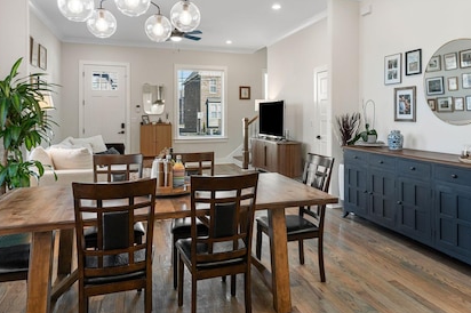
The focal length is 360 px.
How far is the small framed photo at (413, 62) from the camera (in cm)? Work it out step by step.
Opposite edges: (413, 49), (413, 75)
True span ≈ 29.5 cm
Apparent span = 75 - 49 = 26 px
Distance = focal length * true span / apparent span = 360 * 29.5 / 26 = 408.5 cm
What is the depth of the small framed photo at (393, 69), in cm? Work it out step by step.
Opposite edges: (393, 54), (393, 84)
True span ≈ 37.2 cm
Apparent span = 84 - 54 = 30 px
Distance = focal length * true span / apparent span = 360 * 37.2 / 30 = 446.4 cm
